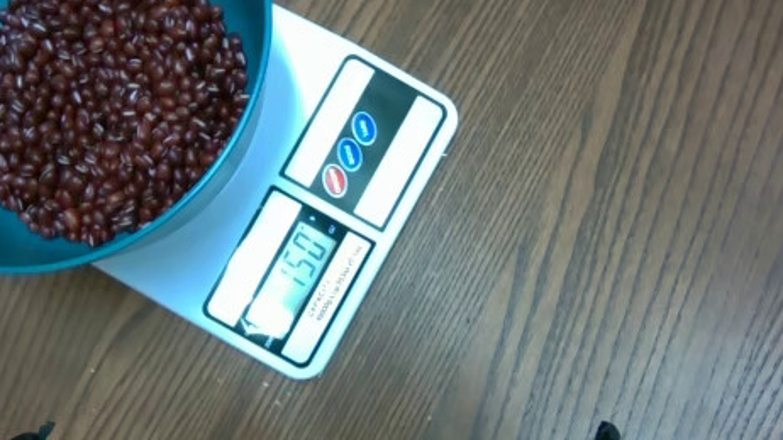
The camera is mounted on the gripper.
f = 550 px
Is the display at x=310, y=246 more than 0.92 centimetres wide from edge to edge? yes
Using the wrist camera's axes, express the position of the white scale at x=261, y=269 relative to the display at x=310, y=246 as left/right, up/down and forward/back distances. 2.3 centimetres left, 1.1 centimetres down and 0.0 centimetres back
